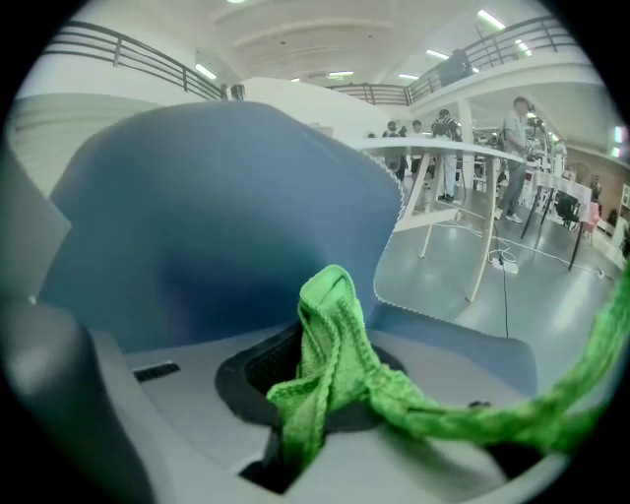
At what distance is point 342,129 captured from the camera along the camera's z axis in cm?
268.8

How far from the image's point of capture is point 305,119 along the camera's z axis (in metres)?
2.519

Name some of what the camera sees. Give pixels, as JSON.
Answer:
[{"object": "blue upholstered chair", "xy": [218, 216]}, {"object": "crumpled bright green knitted cloth", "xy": [338, 346]}]

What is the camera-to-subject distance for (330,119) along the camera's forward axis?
2.568m

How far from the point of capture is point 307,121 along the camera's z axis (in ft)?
8.340
